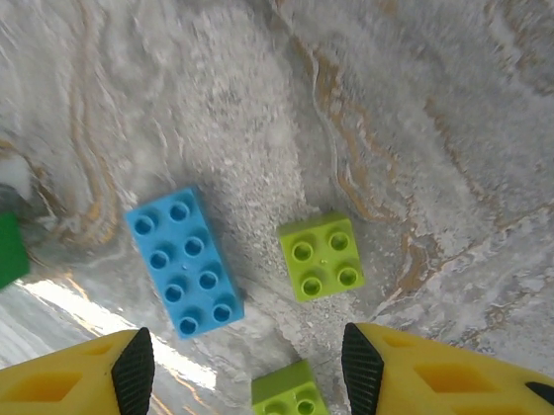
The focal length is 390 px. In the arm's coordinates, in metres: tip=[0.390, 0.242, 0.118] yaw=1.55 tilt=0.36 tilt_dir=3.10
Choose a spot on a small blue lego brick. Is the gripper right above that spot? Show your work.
Small blue lego brick: pixel (172, 232)
Going straight down, the gripper lands at: (244, 255)
Gap right in the picture ≈ -0.030 m
Gap up in the picture ≈ 0.015 m
Picture right, in the arm's axes = (cos(yaw), sin(yaw)) = (cos(1.55), sin(1.55)) = (0.021, 1.000)
Picture up, in the arm's axes = (-sin(yaw), cos(yaw)) = (-1.000, 0.021)
Move = gap right × picture right + gap up × picture up = -0.030 × (0.021, 1.000) + 0.015 × (-1.000, 0.021) = (-0.016, -0.030) m
Target = tip + move = (0.390, 0.242) + (-0.016, -0.030) = (0.374, 0.212) m
Distance to move = √((-0.016)² + (-0.030)²) = 0.034 m
Lined up (within 0.02 m)? 0.034 ≥ 0.02, so no
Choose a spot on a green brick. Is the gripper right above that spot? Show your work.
Green brick: pixel (319, 244)
Going straight down, the gripper lands at: (244, 255)
Gap right in the picture ≈ 0.033 m
Gap up in the picture ≈ 0.009 m
Picture right, in the arm's axes = (cos(yaw), sin(yaw)) = (cos(1.55), sin(1.55)) = (0.021, 1.000)
Picture up, in the arm's axes = (-sin(yaw), cos(yaw)) = (-1.000, 0.021)
Move = gap right × picture right + gap up × picture up = 0.033 × (0.021, 1.000) + 0.009 × (-1.000, 0.021) = (-0.008, 0.033) m
Target = tip + move = (0.390, 0.242) + (-0.008, 0.033) = (0.382, 0.275) m
Distance to move = √((-0.008)² + 0.033²) = 0.034 m
Lined up (within 0.02 m)? 0.034 ≥ 0.02, so no
